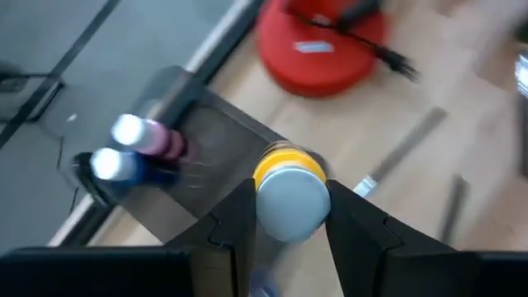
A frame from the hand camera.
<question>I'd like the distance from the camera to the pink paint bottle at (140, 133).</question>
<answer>Estimated at 22.8 cm.</answer>
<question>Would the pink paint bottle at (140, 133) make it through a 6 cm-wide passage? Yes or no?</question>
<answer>yes</answer>
